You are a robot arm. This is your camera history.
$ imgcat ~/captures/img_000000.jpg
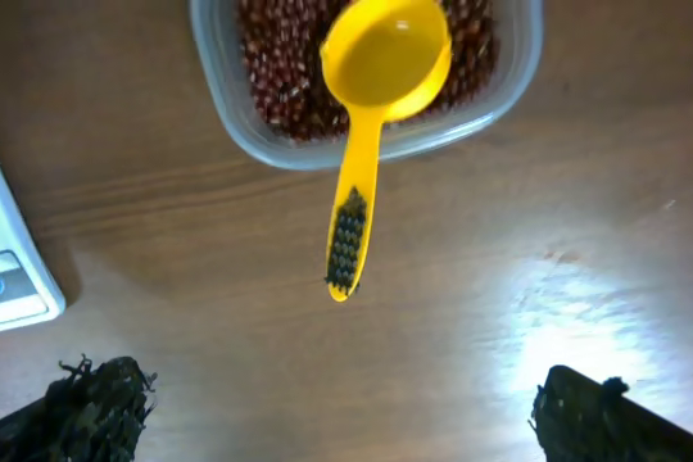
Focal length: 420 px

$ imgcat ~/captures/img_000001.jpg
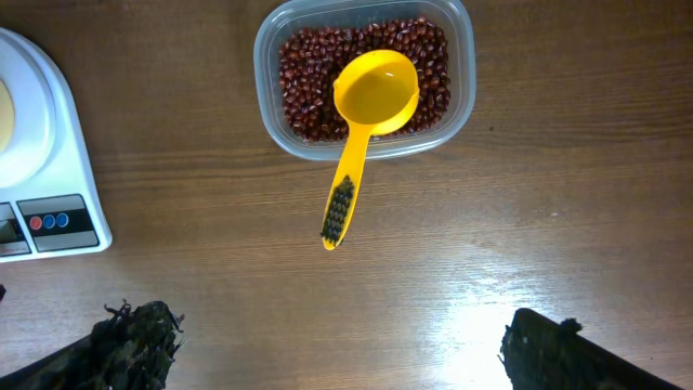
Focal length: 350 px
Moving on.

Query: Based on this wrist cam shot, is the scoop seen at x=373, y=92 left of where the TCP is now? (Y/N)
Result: N
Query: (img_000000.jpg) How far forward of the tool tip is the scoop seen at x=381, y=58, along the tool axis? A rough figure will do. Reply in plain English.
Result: 16 cm more.
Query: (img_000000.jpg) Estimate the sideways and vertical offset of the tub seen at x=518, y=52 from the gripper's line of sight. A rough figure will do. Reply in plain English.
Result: Approximately 8 cm to the right and 7 cm up.
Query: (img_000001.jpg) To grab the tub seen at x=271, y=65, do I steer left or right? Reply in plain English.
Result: Hmm, left.
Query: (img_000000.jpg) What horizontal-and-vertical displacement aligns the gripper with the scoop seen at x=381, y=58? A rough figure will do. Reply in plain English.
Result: You'd go 2 cm to the right and 6 cm up.
